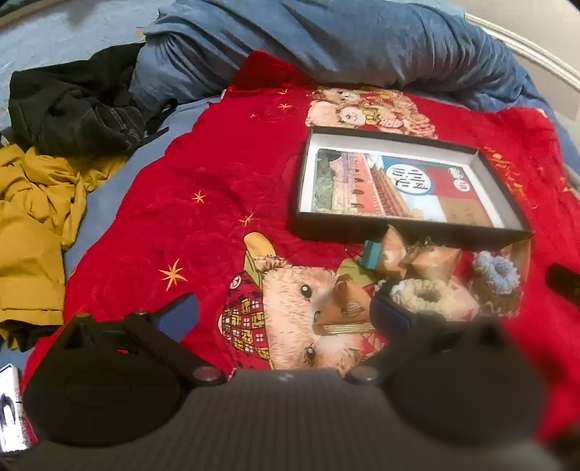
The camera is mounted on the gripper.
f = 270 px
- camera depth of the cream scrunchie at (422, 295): 22.3 cm
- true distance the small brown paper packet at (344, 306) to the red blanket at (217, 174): 25.6 cm
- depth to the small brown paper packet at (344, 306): 21.2 cm
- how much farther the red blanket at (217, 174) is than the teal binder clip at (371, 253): 10.7 cm
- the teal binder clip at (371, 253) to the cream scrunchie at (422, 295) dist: 6.7 cm
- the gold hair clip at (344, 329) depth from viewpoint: 22.3 cm
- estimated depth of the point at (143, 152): 46.8 cm
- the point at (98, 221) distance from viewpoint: 34.2 cm
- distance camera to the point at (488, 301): 20.8 cm
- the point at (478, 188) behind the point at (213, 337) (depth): 14.4 cm
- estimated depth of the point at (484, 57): 50.4 cm
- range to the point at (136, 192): 33.5 cm
